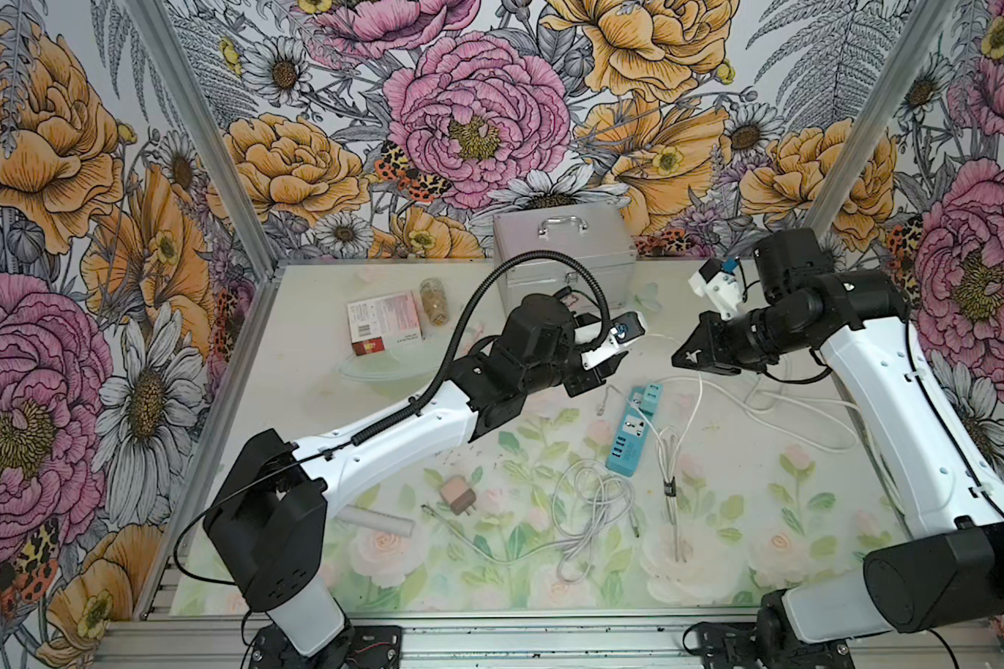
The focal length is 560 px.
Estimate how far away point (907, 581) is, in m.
0.44
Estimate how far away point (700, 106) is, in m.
0.99
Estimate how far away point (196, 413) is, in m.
1.01
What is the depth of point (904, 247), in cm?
94.0
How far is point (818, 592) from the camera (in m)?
0.60
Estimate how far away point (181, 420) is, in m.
0.96
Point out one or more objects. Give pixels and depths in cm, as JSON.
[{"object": "teal power strip", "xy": [625, 457], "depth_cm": 91.8}, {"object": "aluminium rail frame", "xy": [112, 663], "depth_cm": 79.7}, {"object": "white coiled usb cable", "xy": [585, 501], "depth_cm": 89.4}, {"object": "red white medicine box", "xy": [372, 321], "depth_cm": 108.1}, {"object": "small amber bottle", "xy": [436, 302], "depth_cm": 113.4}]
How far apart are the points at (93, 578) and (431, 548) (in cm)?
45.7
